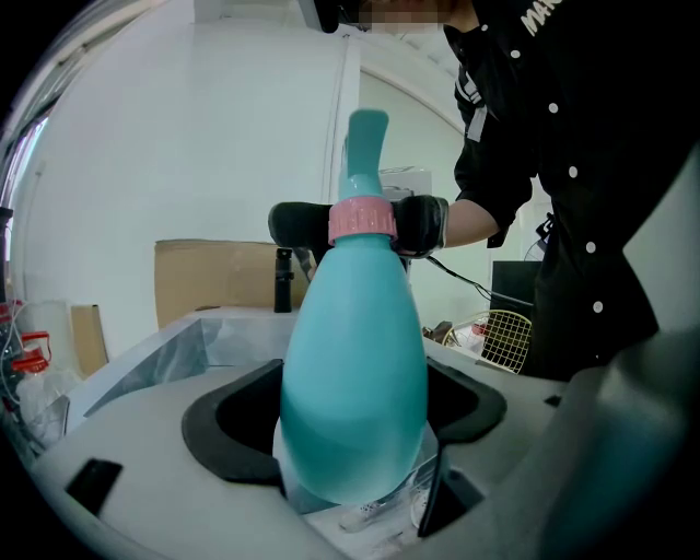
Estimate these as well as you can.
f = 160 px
[request] If I drew a straight line from the spot at (470, 272) to the ribbed pink collar at pixel (363, 222), how long would it be (cm)? Round it.
[reply] 159 cm
[request] The spot at (470, 272) farther than the spot at (338, 127) by (cm)? Round it.
[reply] 70 cm
[request] Depth of the ribbed pink collar at pixel (363, 222) from the viewer (cm)? Round it.
[reply] 7 cm
[request] I want to know how far the spot at (383, 231) is from the spot at (441, 291). (in cm) Round it.
[reply] 125 cm
[request] From the camera, how far is the spot at (383, 231) (cm)? Round it.
[reply] 7 cm
[request] Guess how far the spot at (316, 161) is from the lens. (in cm) Round it.
[reply] 56 cm
[request] Checking: how far is the spot at (441, 291) from my camera right now (cm)? Round it.
[reply] 113 cm
[request] From where this photo was taken, how far away is the spot at (305, 282) (cm)? Round it.
[reply] 55 cm
